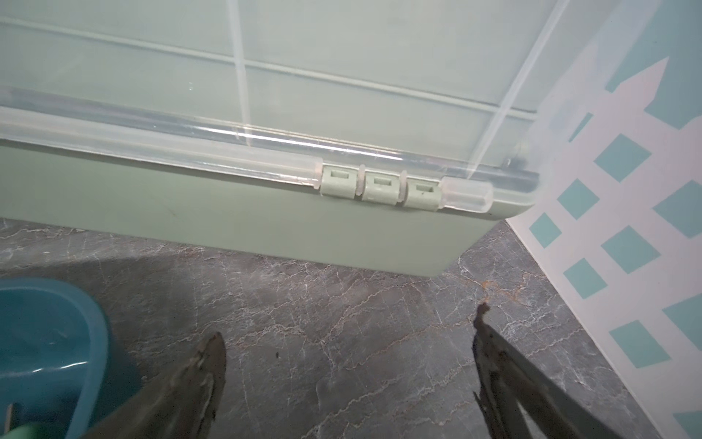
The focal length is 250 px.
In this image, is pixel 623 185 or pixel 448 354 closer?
pixel 448 354

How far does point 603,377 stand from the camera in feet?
0.625

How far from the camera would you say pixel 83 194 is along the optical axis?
15.2 cm

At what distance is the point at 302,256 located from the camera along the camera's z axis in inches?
7.90

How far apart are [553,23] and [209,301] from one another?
0.755ft

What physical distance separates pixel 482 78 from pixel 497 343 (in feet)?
0.306

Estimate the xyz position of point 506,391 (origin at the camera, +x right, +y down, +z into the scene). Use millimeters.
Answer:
(49, 50, 74)

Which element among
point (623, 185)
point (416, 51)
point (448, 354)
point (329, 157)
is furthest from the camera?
point (623, 185)

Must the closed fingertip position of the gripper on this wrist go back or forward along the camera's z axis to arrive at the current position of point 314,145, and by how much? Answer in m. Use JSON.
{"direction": "forward", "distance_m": 0.023}

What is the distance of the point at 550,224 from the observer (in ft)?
0.959

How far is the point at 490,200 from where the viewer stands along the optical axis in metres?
0.111

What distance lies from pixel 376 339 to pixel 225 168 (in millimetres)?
146

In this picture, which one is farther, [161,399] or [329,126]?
[329,126]

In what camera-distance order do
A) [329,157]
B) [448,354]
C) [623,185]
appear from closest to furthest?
[329,157], [448,354], [623,185]

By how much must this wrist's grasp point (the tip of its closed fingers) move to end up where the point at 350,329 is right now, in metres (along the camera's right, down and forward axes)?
(0.002, 0.027, 0.086)

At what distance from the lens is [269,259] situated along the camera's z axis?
20.9 cm

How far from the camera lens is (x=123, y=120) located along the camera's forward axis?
0.106 metres

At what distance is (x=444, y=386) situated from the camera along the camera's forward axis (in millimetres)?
166

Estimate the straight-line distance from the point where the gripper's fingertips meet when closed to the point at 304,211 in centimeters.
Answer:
7.8

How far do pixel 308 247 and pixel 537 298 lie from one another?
8.48 inches

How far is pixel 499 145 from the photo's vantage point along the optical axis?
0.121 metres

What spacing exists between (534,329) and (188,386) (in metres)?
0.249

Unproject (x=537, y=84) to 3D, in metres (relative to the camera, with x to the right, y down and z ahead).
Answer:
(0.079, -0.050, 0.101)

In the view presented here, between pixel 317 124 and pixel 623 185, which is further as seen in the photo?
pixel 623 185

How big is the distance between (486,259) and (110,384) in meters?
0.281

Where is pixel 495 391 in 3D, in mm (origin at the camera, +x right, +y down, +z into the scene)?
(48, 53, 79)

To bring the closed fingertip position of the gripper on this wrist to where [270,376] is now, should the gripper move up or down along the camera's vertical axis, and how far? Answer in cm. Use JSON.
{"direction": "down", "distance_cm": 4.4}
